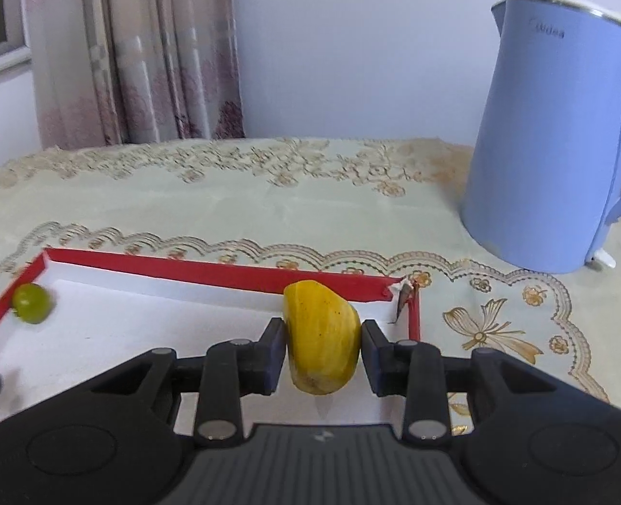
Range to point (127, 125)?
Depth: 84 cm.
How distant is point (224, 79) from point (491, 143)?
I'd say 106 cm.
How far away does point (194, 297) sit from the point where this was shot?
It's about 26 cm away.
Looking at this photo, what's the depth of point (224, 79)?
I'd estimate 110 cm.
Give me the range from the camera to point (383, 70).
Around 94 cm.
From where this photo was taken, how far away is point (423, 406)?
6 cm from the camera.
